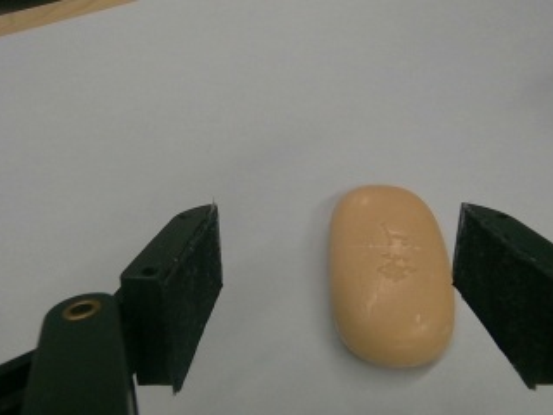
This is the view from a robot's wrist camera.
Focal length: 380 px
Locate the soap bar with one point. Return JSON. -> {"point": [391, 270]}
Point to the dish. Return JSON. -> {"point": null}
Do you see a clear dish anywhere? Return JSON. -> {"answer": false}
